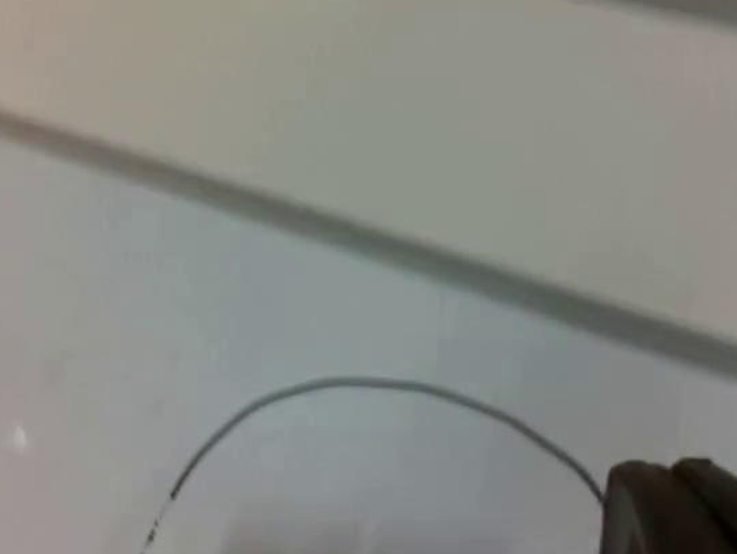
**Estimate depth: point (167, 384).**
The depth is 35cm.

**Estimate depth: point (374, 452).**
The depth is 32cm.

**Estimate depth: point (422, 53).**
The depth is 44cm.

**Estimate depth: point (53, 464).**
The depth is 33cm.

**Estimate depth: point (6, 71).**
The depth is 46cm.

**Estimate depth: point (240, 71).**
The depth is 44cm.

